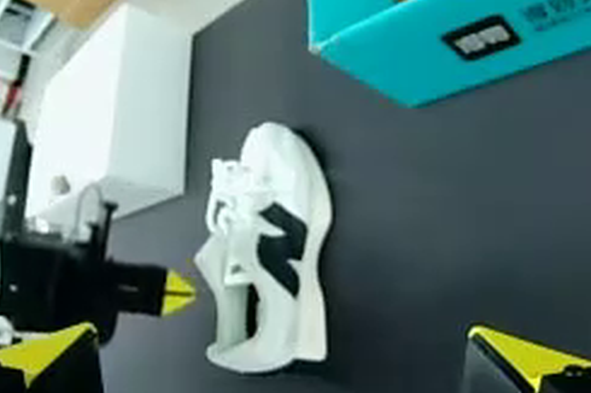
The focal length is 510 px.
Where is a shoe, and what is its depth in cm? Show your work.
Location: (268, 203)
Edges: (260, 373), (269, 124)
Span in pixels = sqrt((269 - 260)**2 + (373 - 124)**2) = 249 px
True span ~ 28.0 cm
Distance from the camera = focal length * true span / span in pixels = 510 * 28.0 / 249 = 57.3 cm
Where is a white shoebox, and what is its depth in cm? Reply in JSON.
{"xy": [114, 107], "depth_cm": 73.4}
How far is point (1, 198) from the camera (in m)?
1.71
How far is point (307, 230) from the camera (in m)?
0.54
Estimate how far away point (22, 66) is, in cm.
483.3
